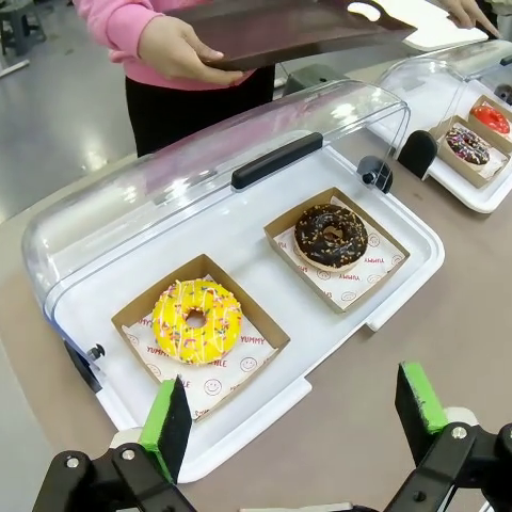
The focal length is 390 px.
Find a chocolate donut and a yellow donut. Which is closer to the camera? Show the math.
Chocolate donut: pixel (330, 235), depth ≈ 47.9 cm
Yellow donut: pixel (192, 346), depth ≈ 37.6 cm
Depths: 37.6 < 47.9
Answer: yellow donut
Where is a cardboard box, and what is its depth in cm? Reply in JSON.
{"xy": [287, 219], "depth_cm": 48.5}
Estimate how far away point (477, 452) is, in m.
0.086
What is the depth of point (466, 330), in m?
0.466
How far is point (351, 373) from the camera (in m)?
0.418
